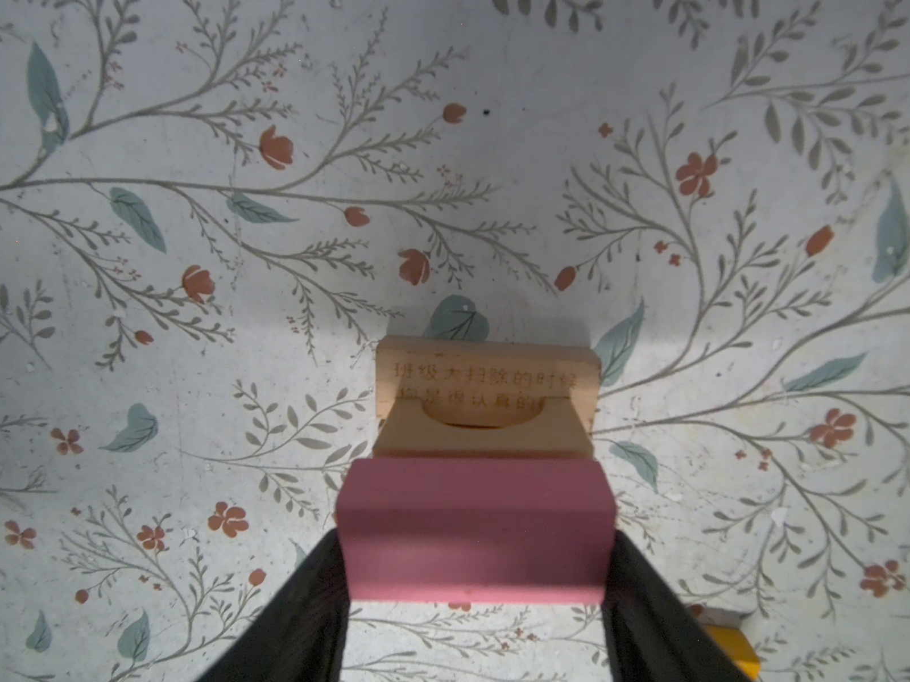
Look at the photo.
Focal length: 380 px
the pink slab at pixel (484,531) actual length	59 mm.
